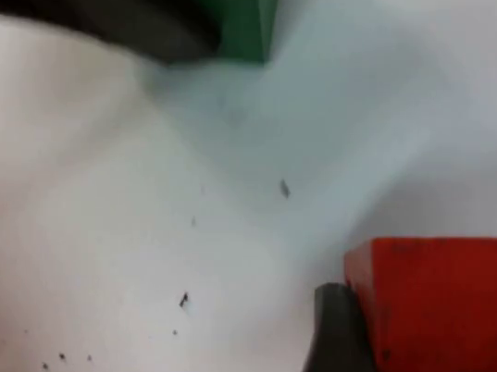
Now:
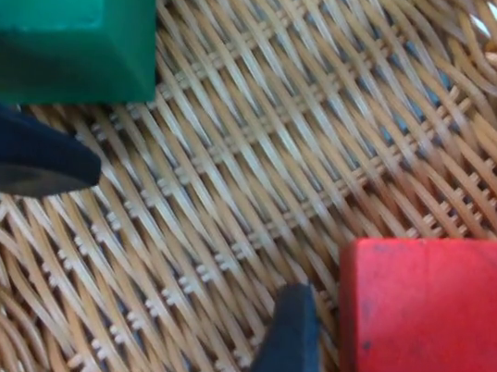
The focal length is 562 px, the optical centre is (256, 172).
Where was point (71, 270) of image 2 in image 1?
out of view
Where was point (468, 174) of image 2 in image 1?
out of view
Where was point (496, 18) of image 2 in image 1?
out of view
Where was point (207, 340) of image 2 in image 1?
out of view
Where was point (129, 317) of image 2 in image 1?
out of view
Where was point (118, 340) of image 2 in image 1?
out of view
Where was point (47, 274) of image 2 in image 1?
out of view
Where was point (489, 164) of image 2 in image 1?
out of view
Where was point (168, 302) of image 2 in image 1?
out of view
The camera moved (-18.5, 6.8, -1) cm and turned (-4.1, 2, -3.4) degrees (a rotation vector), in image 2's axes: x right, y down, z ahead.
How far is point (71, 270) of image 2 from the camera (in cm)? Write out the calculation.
Match in image 1: out of view, so can't triangulate
Estimated depth ~ 15.0 cm
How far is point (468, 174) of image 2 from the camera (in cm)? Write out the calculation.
Match in image 1: out of view, so can't triangulate
Estimated depth ~ 15.2 cm
